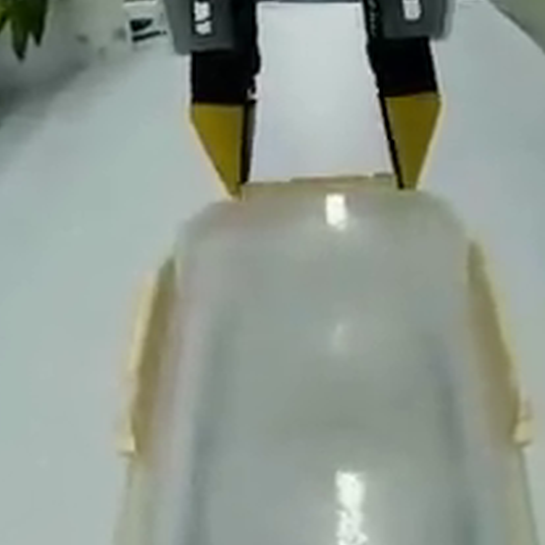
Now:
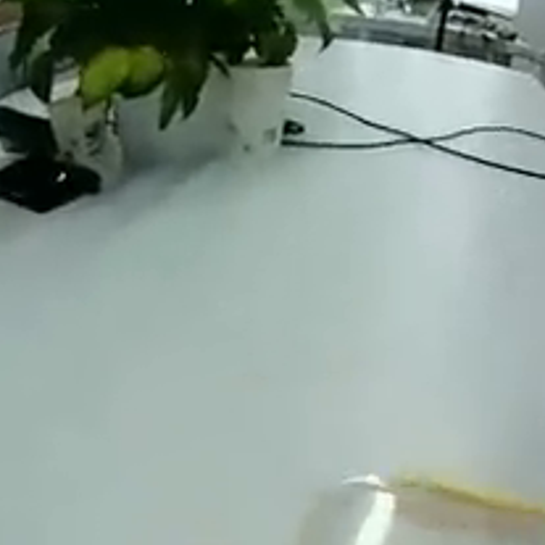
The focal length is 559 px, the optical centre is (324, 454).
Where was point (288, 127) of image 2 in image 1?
[135, 25]
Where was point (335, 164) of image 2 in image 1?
hidden
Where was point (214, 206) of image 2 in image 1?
[83, 105]
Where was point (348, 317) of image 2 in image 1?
hidden
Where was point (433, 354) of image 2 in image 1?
[294, 149]
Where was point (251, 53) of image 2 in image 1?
out of view
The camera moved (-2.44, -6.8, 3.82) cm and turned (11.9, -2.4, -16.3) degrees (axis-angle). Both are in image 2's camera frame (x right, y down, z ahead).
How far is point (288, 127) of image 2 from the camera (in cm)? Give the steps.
Same point in image 1: (135, 25)
Lens distortion: too large to triangulate
Estimated depth: about 60.8 cm
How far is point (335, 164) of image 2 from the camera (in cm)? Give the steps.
Same point in image 1: hidden, so can't triangulate
Estimated depth: about 54.7 cm
